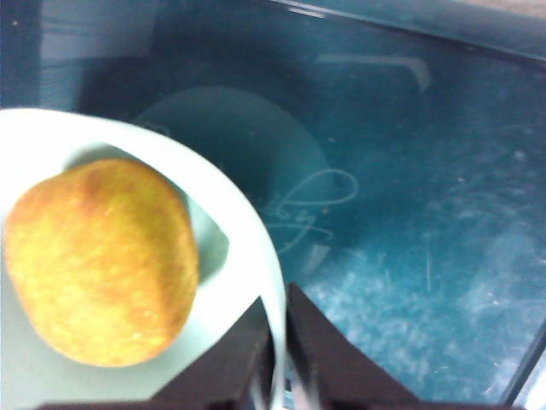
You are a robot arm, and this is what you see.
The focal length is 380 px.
distance camera to the golden fruit at x=100, y=260: 0.11 metres
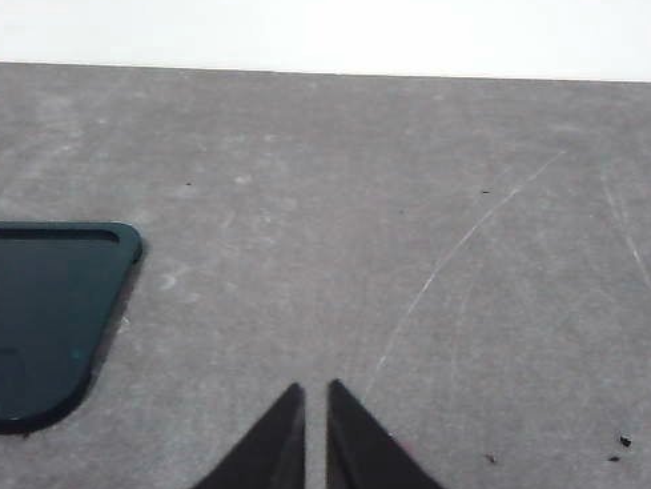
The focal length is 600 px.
distance camera to point x=328, y=151: 0.51 metres
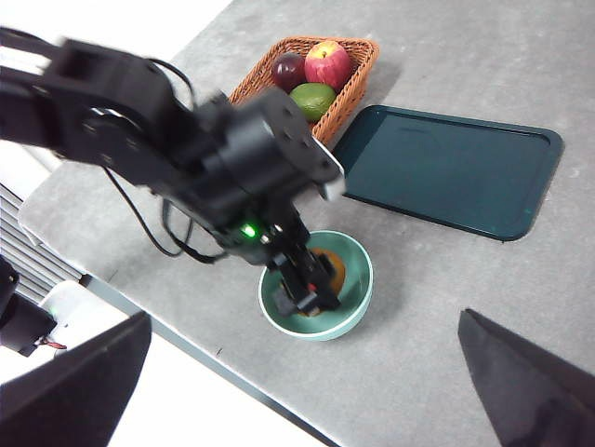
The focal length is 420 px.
distance camera to point x=337, y=73: 0.60 metres
